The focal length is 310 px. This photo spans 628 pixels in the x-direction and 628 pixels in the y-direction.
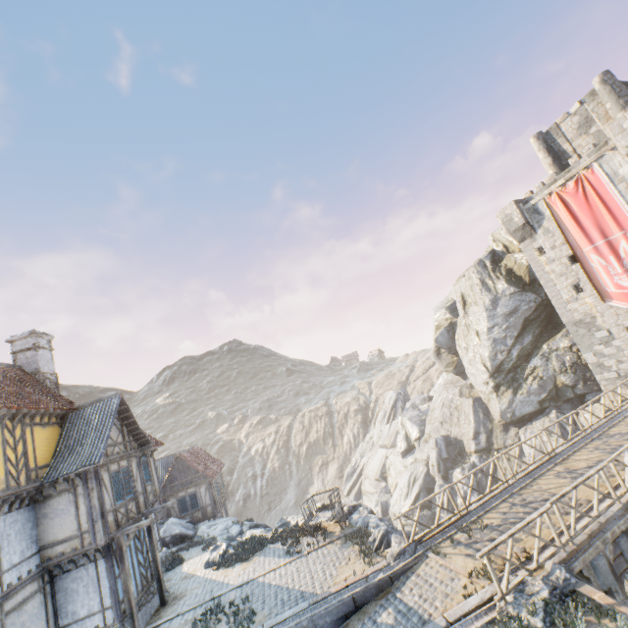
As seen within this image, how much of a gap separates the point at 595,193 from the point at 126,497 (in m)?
30.4

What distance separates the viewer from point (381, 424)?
4809 centimetres

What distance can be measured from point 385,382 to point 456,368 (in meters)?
36.5

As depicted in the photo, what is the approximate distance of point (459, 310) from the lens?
33.0m

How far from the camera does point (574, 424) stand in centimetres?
2366

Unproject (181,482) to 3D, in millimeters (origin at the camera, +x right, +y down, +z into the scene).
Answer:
(-11565, 14638, 27312)

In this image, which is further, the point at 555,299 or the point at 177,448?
the point at 177,448

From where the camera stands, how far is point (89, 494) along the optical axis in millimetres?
12922

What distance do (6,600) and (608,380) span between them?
1243 inches

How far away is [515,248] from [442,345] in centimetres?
1319

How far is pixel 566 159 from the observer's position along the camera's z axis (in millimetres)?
24156

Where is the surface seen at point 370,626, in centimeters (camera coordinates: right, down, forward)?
(174, 962, 966)

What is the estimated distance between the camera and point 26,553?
11.7 meters

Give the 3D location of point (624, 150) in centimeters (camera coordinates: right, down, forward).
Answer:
(1686, -887, 1705)

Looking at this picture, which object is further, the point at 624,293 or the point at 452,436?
the point at 452,436

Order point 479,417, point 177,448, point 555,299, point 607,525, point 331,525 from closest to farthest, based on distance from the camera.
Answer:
point 607,525, point 331,525, point 555,299, point 479,417, point 177,448

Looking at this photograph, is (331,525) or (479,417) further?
(479,417)

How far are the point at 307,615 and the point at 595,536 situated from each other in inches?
362

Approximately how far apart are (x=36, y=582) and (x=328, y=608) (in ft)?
35.9

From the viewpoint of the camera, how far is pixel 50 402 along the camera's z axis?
14.3m

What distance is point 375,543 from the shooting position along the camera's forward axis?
13.1 metres

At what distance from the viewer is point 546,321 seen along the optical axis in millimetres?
25078

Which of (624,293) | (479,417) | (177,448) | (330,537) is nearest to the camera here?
(330,537)
